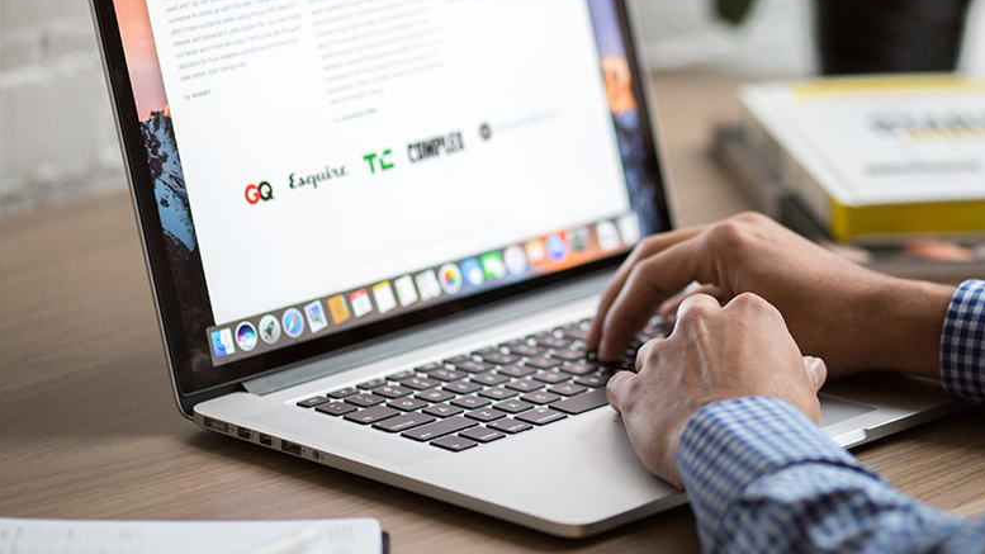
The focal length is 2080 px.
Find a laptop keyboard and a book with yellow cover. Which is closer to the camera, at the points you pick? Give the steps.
Laptop keyboard: pixel (483, 391), depth ≈ 98.7 cm
Book with yellow cover: pixel (947, 152), depth ≈ 121.0 cm
Compare the depths: 98.7 < 121.0
Answer: laptop keyboard
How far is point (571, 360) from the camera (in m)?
1.022
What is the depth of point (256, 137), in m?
0.998
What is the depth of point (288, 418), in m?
0.960
